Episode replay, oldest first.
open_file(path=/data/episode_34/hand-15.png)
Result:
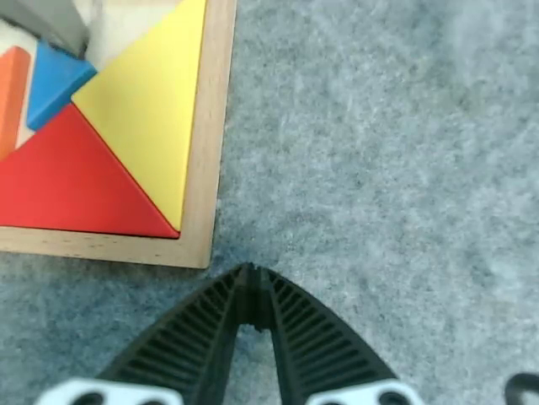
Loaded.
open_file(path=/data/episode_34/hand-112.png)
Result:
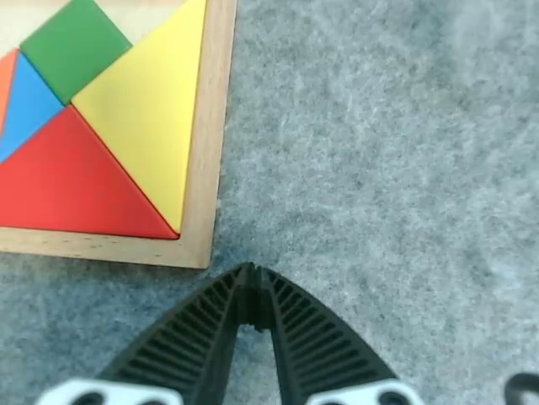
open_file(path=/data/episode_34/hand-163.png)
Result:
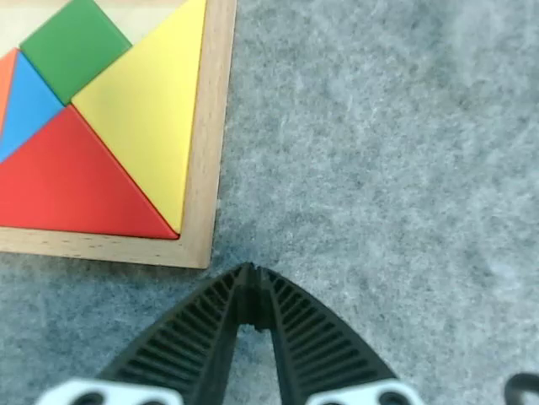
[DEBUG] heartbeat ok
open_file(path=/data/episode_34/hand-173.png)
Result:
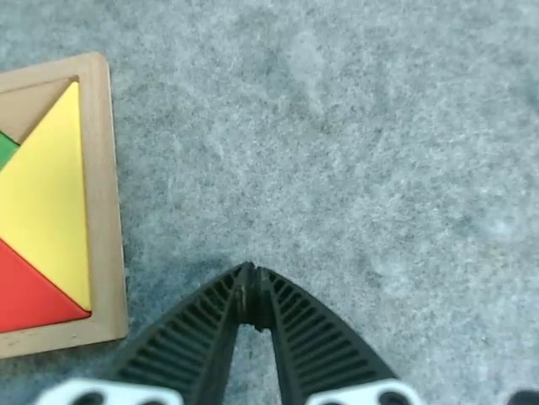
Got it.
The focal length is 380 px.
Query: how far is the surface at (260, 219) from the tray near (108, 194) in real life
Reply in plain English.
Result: Looks like 0.062 m.
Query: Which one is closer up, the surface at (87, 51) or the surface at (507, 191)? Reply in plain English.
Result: The surface at (507, 191) is nearer.
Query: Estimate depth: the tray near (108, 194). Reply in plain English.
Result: Estimated at 0.154 m.
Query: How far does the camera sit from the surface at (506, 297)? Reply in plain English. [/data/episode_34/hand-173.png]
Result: 0.134 m from the camera.
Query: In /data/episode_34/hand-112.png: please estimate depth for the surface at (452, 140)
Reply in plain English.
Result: Estimated at 0.139 m.
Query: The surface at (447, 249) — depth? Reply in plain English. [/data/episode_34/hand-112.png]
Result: I'd estimate 0.133 m.
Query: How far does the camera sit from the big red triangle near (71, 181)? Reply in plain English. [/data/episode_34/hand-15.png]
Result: The depth is 0.140 m.
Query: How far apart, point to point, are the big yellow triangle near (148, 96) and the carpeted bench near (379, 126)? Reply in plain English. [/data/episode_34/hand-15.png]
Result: Around 0.087 m, point to point.
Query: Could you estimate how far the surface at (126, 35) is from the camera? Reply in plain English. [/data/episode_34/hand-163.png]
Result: I'd estimate 0.157 m.
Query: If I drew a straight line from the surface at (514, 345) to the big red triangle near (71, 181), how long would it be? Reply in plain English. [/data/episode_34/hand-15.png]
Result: About 0.164 m apart.
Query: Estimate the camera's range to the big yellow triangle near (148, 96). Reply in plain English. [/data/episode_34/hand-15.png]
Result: Depth: 0.142 m.
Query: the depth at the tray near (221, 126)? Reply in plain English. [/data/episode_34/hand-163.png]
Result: That's 0.146 m.
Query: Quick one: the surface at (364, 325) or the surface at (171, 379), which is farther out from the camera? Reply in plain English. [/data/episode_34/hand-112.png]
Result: The surface at (364, 325), it's more distant.
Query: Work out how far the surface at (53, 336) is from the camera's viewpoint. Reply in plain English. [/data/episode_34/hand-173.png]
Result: About 0.140 m.
